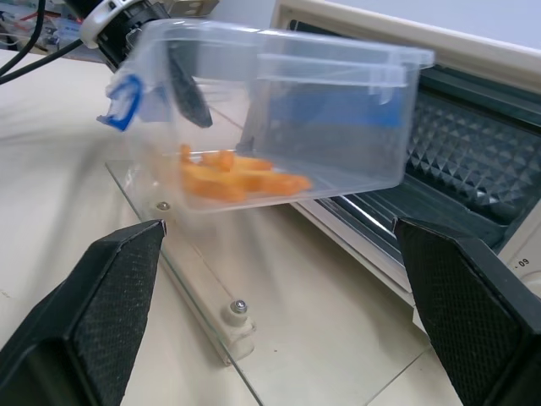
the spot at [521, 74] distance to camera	19.2 cm
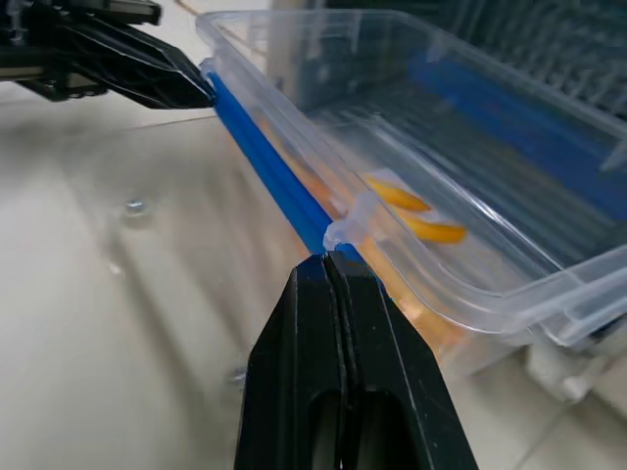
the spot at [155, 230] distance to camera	22.4 cm
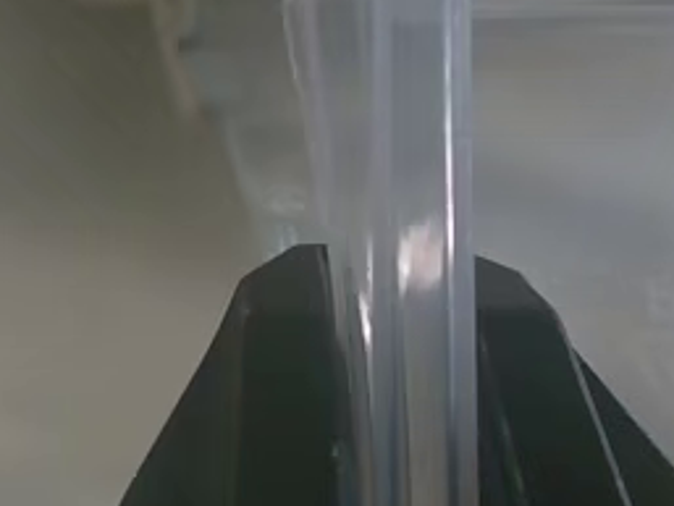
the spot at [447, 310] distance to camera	7.8 cm
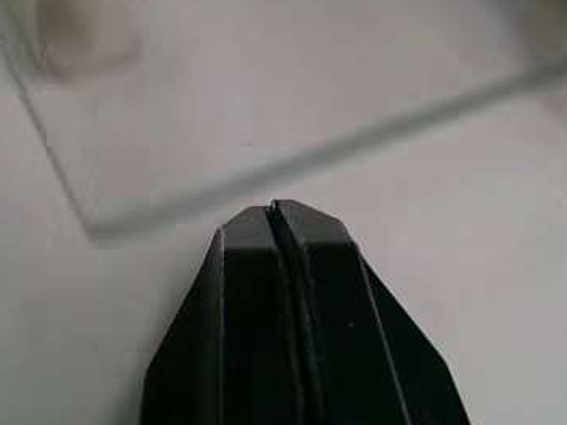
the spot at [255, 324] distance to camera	6.6 cm
